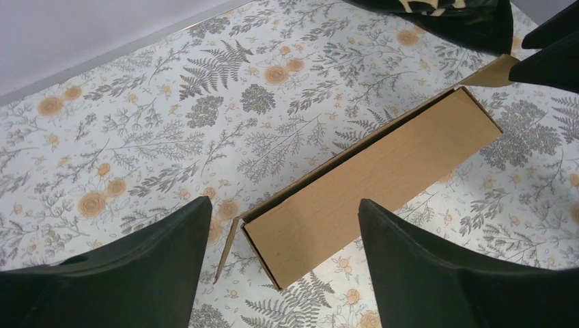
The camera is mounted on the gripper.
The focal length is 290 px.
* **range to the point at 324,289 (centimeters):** 39.9
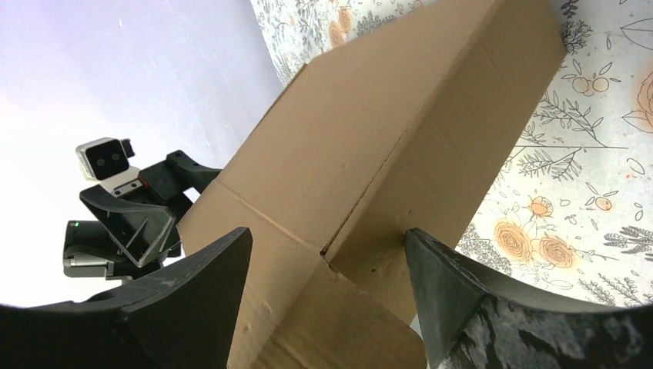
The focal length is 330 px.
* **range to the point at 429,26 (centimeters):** 20.4
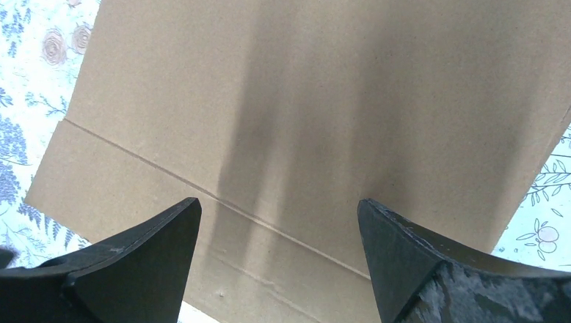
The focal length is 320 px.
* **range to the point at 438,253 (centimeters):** 8.2
